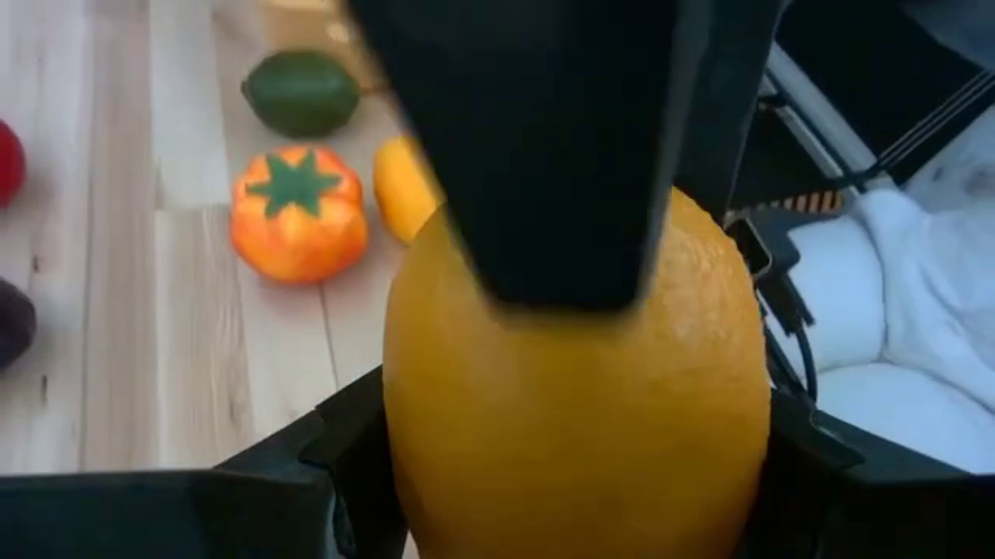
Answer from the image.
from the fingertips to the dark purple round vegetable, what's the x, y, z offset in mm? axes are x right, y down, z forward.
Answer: (-241, 0, 128)
